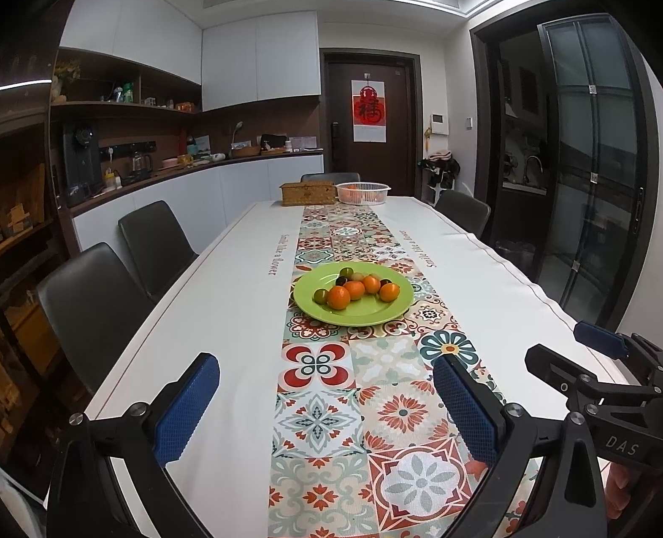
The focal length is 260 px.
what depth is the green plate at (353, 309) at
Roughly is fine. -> 44 cm.
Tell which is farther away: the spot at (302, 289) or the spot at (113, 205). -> The spot at (113, 205).
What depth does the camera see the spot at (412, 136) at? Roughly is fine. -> 233 cm.
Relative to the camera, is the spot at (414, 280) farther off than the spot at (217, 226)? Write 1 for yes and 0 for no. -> 0
